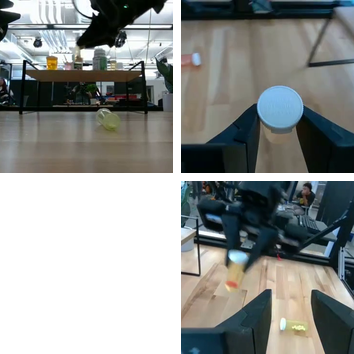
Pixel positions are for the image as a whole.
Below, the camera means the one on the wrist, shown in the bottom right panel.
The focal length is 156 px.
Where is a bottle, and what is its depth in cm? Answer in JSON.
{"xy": [234, 271], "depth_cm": 23.1}
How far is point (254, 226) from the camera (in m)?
0.26
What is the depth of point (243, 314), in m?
0.07
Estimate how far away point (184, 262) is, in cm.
52.3
